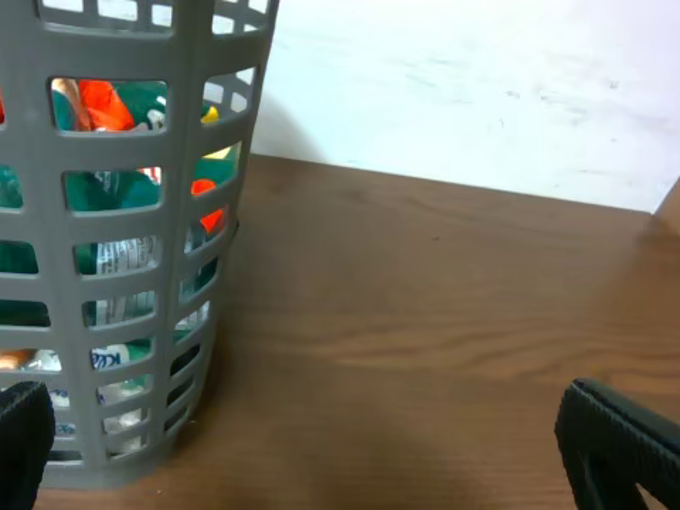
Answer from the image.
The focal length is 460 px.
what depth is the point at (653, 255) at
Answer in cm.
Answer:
58.7 centimeters.
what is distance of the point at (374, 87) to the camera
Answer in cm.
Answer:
56.6 centimeters.
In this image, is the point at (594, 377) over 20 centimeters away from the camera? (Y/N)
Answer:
Y.
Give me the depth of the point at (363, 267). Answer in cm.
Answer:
44.3 centimeters.
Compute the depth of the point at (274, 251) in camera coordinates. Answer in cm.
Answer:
43.4 centimeters.
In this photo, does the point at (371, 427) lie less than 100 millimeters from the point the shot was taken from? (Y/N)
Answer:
N.
